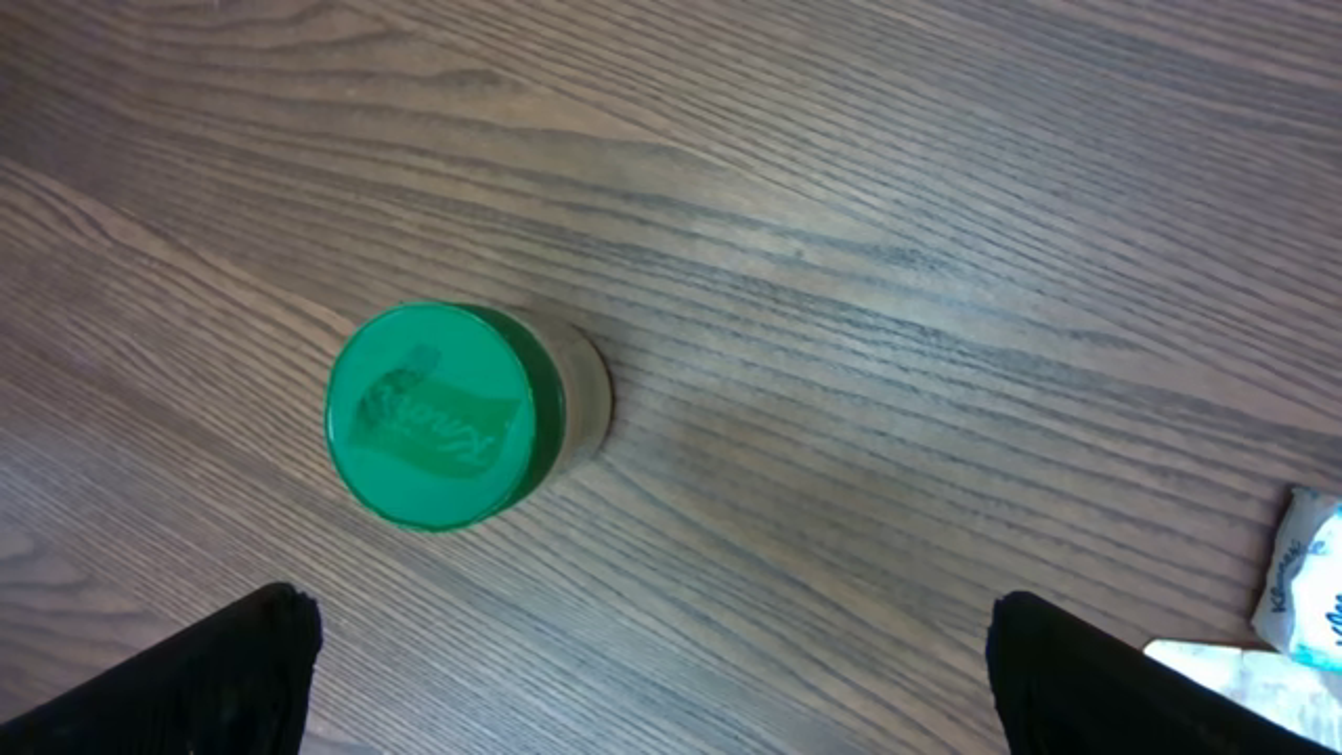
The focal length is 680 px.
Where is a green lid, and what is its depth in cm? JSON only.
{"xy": [445, 395], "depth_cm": 18.9}
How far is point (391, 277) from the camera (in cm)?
28.3
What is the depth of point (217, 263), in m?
0.298
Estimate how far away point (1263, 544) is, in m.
0.228
